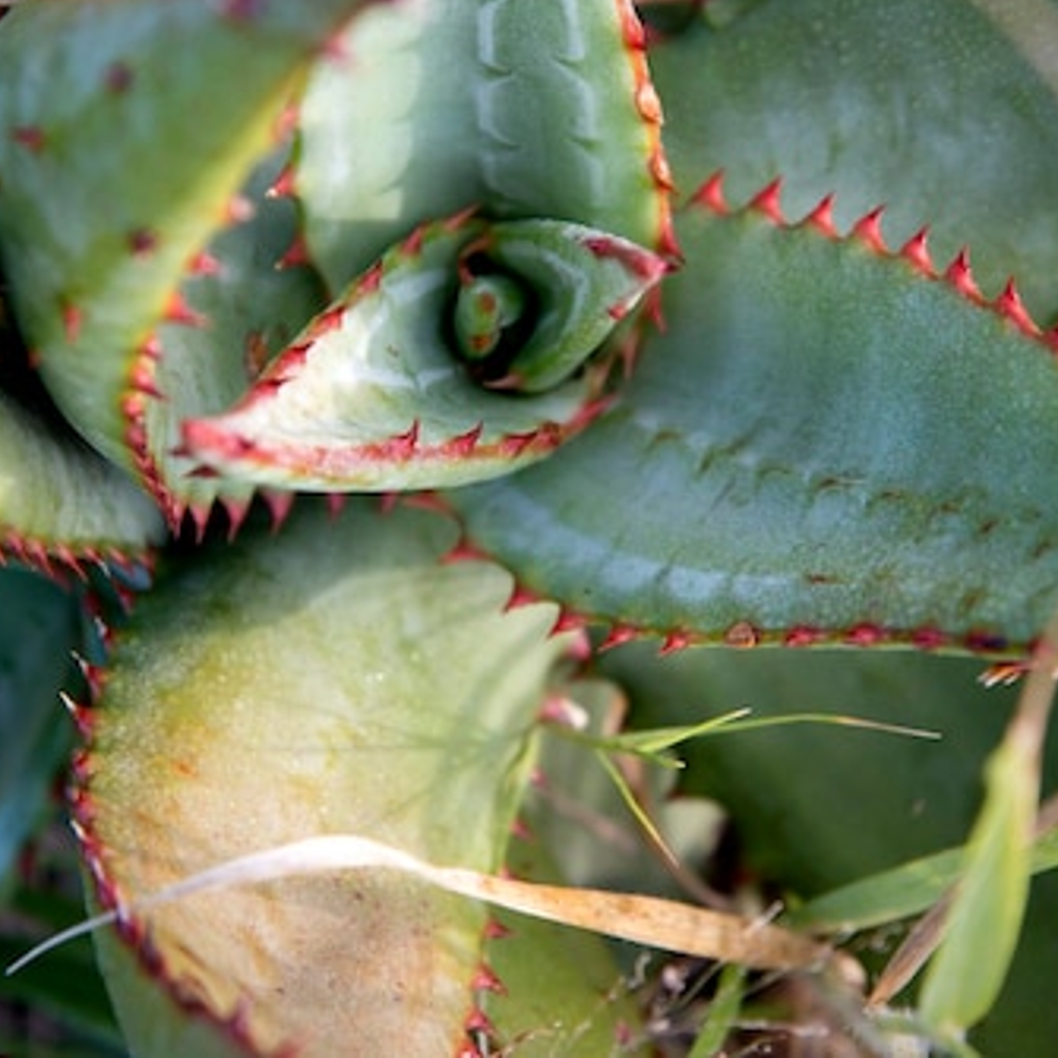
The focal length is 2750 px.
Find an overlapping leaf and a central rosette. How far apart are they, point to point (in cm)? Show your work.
Overlapping leaf: at (860, 472), depth ≈ 54.2 cm
Central rosette: at (437, 361), depth ≈ 56.7 cm
Offset in the image plane ≈ 8.7 cm
Depth offset = 56.7 − 54.2 = 2.5 cm
Total distance = √(offset in the image plane² + depth offset²) = √(8.7² + 2.5²) = 9.1 cm
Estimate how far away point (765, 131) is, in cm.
60.7
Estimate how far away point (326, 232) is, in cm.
55.8
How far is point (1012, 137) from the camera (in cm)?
59.9
